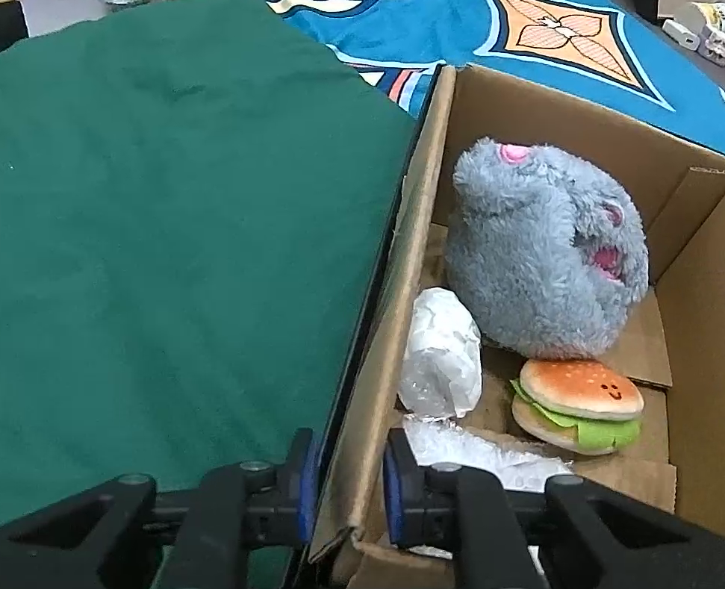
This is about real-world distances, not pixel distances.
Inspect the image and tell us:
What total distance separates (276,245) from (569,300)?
0.149 m

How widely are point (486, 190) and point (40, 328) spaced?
0.688 ft

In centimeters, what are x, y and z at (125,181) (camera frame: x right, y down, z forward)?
(-13.5, -6.5, 29.4)

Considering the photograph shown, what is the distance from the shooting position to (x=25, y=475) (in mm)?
193

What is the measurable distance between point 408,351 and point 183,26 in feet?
1.153

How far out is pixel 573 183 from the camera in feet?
0.626

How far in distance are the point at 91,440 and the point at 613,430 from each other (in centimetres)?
21.0

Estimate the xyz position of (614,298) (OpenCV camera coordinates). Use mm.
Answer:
(101, 1, 208)

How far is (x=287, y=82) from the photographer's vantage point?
361mm

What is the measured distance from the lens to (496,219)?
7.87 inches

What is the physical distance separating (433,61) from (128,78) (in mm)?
227

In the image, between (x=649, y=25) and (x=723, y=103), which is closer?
(x=723, y=103)

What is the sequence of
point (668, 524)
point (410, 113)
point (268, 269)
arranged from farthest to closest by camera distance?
point (410, 113)
point (268, 269)
point (668, 524)

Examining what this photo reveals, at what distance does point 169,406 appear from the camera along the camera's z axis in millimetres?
221

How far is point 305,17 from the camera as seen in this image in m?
0.415

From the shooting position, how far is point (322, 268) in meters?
0.273

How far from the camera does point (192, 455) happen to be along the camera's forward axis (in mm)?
209

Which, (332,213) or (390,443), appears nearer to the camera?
(390,443)

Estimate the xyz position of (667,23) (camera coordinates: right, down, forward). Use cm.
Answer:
(41.0, -36.5, 59.9)

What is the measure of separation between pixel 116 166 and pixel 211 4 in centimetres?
21.2

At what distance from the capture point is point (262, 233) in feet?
0.928

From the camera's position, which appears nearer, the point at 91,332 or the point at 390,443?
the point at 390,443

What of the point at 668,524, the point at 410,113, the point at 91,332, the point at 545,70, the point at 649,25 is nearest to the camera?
the point at 668,524
